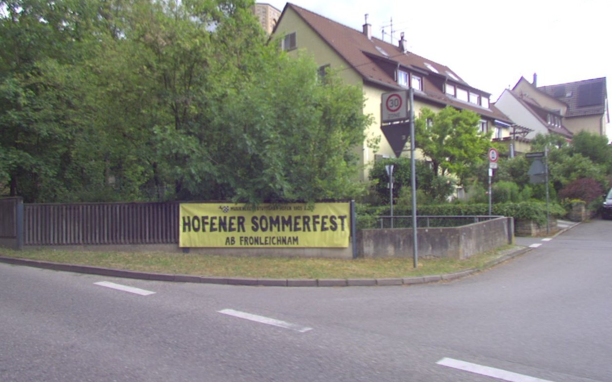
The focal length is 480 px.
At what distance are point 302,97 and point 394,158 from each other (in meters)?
18.7

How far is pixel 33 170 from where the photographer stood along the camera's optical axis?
676 inches

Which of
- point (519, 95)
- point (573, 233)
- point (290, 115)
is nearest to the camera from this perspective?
point (290, 115)

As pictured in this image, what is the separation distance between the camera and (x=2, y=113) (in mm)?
15296

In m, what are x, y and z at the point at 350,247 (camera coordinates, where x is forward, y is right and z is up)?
(11.20, 1.00, -1.28)

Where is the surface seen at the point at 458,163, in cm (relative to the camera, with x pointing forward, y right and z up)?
(2540, 778, 139)

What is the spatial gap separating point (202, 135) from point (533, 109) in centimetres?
4891

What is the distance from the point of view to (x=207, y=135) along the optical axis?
1197cm

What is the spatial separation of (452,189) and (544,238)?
16.1 feet

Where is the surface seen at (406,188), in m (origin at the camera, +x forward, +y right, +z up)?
(23.81, 4.83, 0.12)

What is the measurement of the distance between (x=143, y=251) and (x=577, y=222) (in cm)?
2251

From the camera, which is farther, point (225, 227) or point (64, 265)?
point (225, 227)

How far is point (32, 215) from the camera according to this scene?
11.1 m

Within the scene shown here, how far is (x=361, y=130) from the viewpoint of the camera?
15.5 metres

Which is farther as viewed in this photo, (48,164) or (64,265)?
(48,164)

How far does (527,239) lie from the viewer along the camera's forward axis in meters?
19.2

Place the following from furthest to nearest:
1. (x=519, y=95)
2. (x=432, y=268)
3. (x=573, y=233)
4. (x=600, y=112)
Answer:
(x=519, y=95) → (x=600, y=112) → (x=573, y=233) → (x=432, y=268)

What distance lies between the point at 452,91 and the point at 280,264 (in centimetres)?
3063

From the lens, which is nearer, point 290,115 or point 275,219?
point 275,219

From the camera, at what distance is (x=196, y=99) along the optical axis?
11.4m

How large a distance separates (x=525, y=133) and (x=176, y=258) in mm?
42065

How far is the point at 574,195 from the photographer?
26.2 meters

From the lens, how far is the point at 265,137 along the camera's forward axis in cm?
1190
